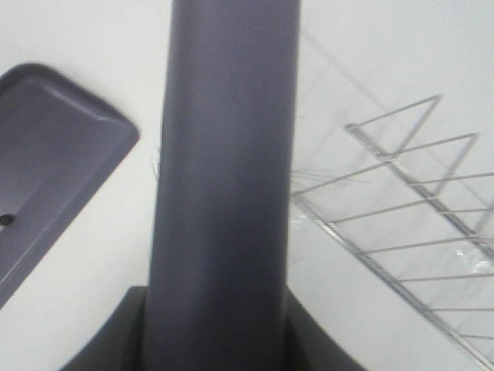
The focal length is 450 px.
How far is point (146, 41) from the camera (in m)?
0.34
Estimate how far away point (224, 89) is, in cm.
9.3
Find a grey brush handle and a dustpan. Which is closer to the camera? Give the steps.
Grey brush handle: pixel (223, 200), depth ≈ 9.0 cm
Dustpan: pixel (15, 181), depth ≈ 30.2 cm
Depths: 9.0 < 30.2
Answer: grey brush handle
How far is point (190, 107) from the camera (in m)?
0.10
